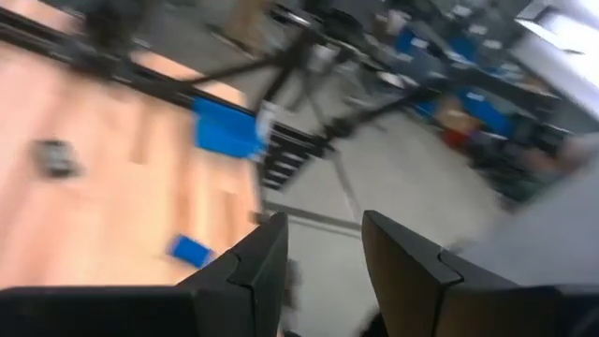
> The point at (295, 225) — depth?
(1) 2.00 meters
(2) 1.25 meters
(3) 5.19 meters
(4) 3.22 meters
(1)
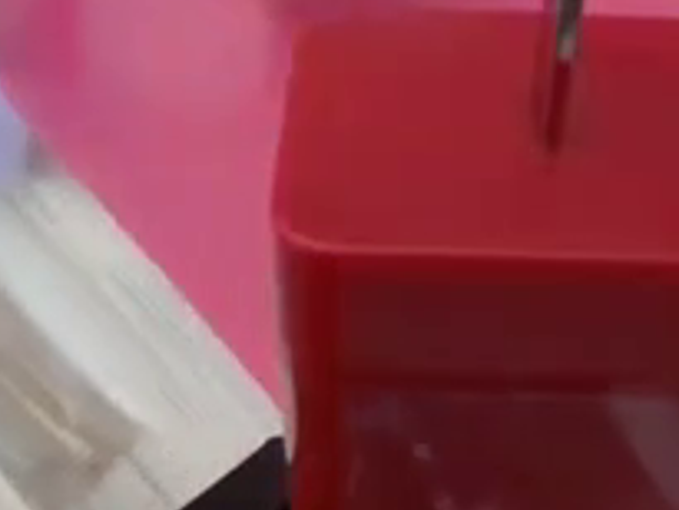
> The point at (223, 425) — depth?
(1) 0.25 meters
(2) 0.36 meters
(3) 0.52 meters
(1)
